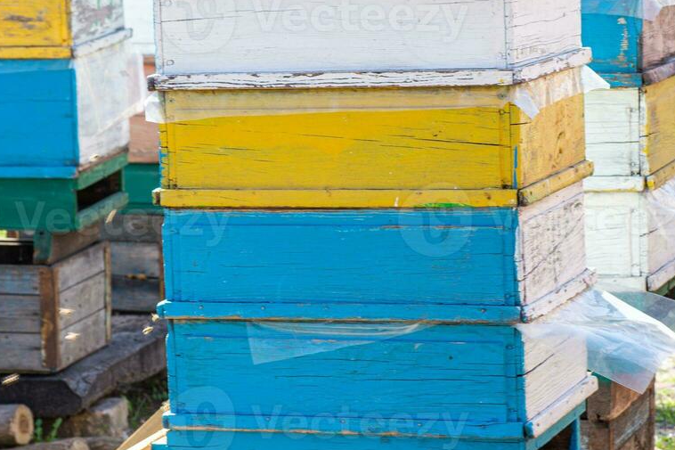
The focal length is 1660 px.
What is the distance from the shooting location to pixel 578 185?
372 centimetres

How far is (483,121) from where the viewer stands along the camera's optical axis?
325cm

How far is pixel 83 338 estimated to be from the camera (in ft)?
19.3

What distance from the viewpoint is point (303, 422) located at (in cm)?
342

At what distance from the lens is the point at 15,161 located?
213 inches

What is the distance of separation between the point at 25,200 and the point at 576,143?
7.80 feet

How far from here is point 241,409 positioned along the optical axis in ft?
11.3

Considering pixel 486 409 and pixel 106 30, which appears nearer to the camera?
pixel 486 409

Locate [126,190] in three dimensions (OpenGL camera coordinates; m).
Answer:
(-0.83, 0.14, -6.49)

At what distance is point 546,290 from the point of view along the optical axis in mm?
3460

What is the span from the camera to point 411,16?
3.23 meters

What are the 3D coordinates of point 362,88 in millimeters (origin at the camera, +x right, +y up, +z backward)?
(50, 268, -3279)

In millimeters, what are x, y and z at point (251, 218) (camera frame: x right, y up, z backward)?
(-175, 13, -3377)

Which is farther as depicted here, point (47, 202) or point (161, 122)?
point (47, 202)

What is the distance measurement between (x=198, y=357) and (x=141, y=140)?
10.3 feet

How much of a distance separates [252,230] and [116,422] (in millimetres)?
2608

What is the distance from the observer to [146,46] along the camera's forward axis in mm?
6463

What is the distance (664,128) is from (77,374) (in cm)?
227

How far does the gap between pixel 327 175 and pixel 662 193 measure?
151 centimetres

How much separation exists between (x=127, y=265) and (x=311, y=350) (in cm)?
359
